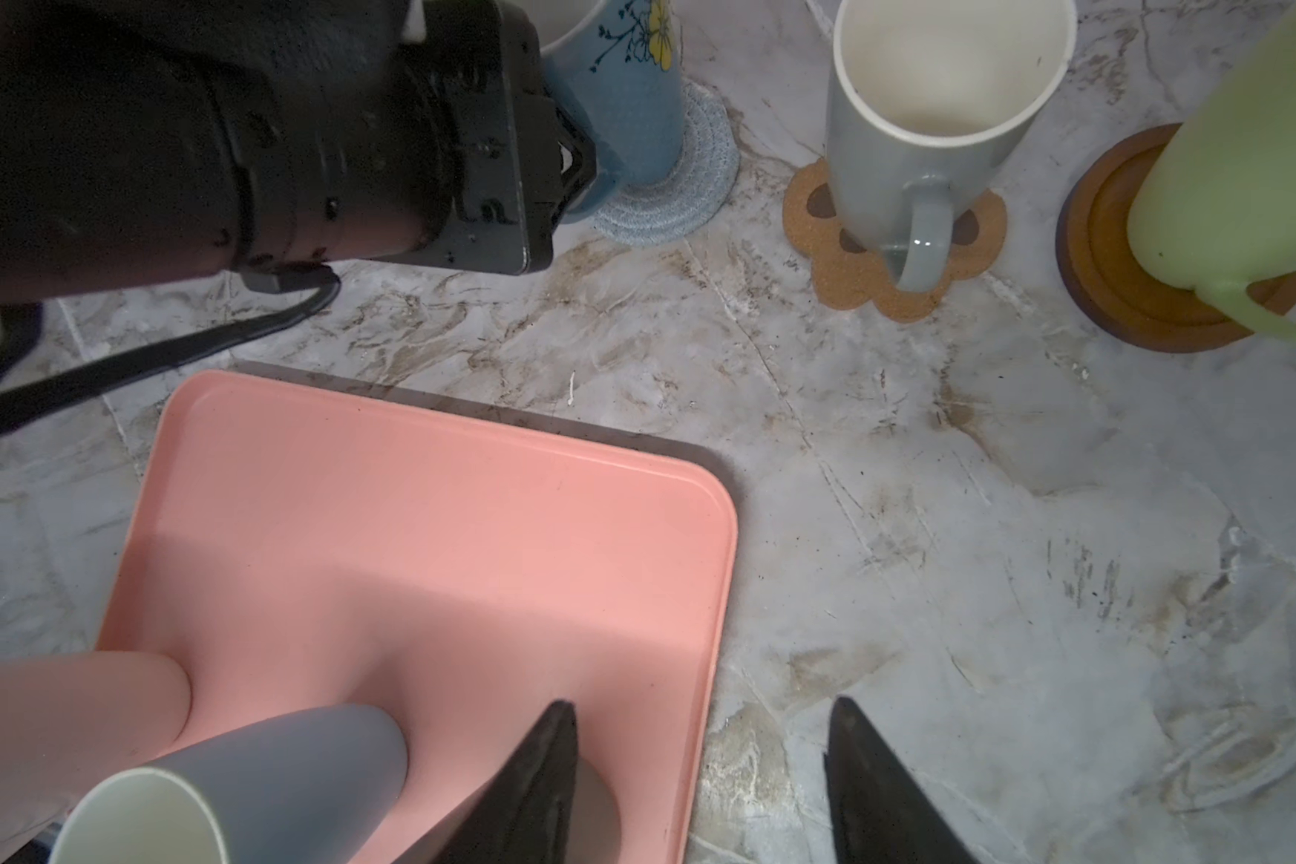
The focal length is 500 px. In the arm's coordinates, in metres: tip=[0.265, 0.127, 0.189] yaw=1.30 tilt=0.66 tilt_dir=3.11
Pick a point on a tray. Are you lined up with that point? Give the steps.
Tray: at (453, 570)
Spot straight below the gripper: (758, 603)
Gap right in the image: about -0.177 m
Gap up in the image: about 0.014 m
Image right, in the arm's axes = (cos(yaw), sin(yaw)) = (cos(1.30), sin(1.30)) = (0.267, 0.964)
Image up, in the arm's axes = (-sin(yaw), cos(yaw)) = (-0.964, 0.267)
Move = gap right * image right + gap up * image up = -0.177 * (0.267, 0.964) + 0.014 * (-0.964, 0.267) = (-0.061, -0.167) m
New position = tip + move = (0.265, 0.127) + (-0.061, -0.167) = (0.204, -0.040) m
Distance to move = sqrt((-0.061)^2 + (-0.167)^2) = 0.178 m
Lined up (within 0.02 m)? 0.178 >= 0.02, so no
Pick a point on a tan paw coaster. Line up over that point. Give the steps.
Tan paw coaster: at (848, 270)
Spot straight below the gripper: (758, 603)
Gap right in the image: about 0.053 m
Gap up in the image: about 0.167 m
Image right, in the arm's axes = (cos(yaw), sin(yaw)) = (cos(1.30), sin(1.30)) = (0.267, 0.964)
Image up, in the arm's axes = (-sin(yaw), cos(yaw)) = (-0.964, 0.267)
Move = gap right * image right + gap up * image up = 0.053 * (0.267, 0.964) + 0.167 * (-0.964, 0.267) = (-0.147, 0.096) m
New position = tip + move = (0.265, 0.127) + (-0.147, 0.096) = (0.118, 0.223) m
Distance to move = sqrt((-0.147)^2 + 0.096^2) = 0.176 m
Lined up before the move (within 0.02 m)? 0.176 >= 0.02, so no
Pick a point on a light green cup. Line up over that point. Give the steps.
Light green cup: at (1288, 174)
Spot straight below the gripper: (758, 603)
Gap right in the image: about 0.188 m
Gap up in the image: about 0.146 m
Image right, in the arm's axes = (cos(yaw), sin(yaw)) = (cos(1.30), sin(1.30)) = (0.267, 0.964)
Image up, in the arm's axes = (-sin(yaw), cos(yaw)) = (-0.964, 0.267)
Move = gap right * image right + gap up * image up = 0.188 * (0.267, 0.964) + 0.146 * (-0.964, 0.267) = (-0.091, 0.220) m
New position = tip + move = (0.265, 0.127) + (-0.091, 0.220) = (0.174, 0.347) m
Distance to move = sqrt((-0.091)^2 + 0.220^2) = 0.238 m
Lined up before the move (within 0.02 m)? 0.238 >= 0.02, so no
